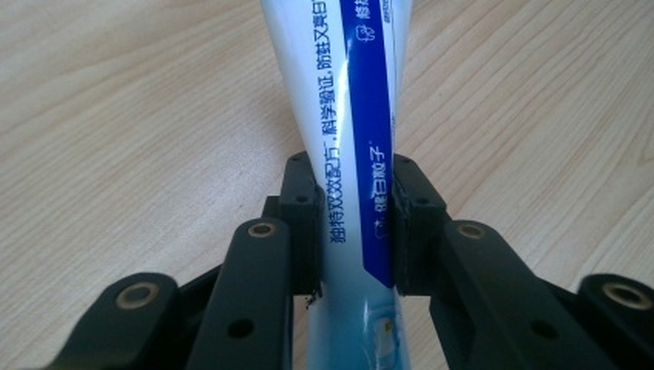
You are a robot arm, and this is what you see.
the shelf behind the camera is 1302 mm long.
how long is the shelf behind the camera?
1302 mm
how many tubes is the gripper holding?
just one
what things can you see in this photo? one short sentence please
a white and blue tube with chinese writing, a black gripper and a wood-grain surface.
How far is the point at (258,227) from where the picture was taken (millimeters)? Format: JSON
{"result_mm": 78}
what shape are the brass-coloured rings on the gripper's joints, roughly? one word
round
